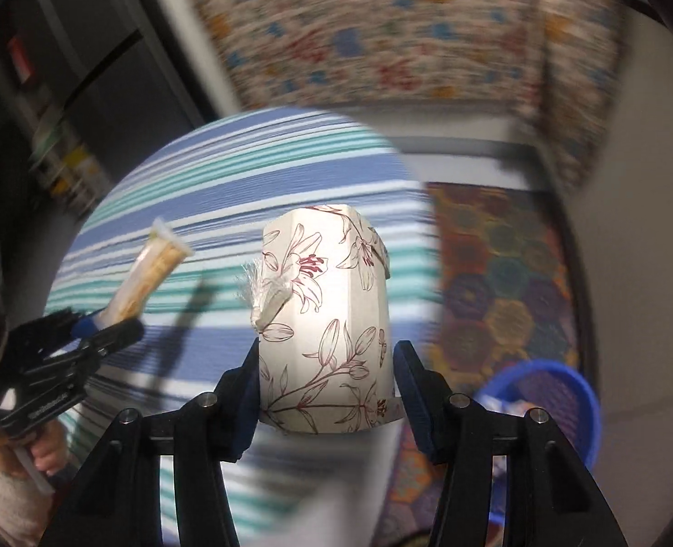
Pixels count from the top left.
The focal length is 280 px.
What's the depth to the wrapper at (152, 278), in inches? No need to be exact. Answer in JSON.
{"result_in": 6}
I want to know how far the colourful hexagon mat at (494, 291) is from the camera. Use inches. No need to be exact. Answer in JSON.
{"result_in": 25}
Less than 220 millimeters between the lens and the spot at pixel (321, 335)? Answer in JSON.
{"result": true}
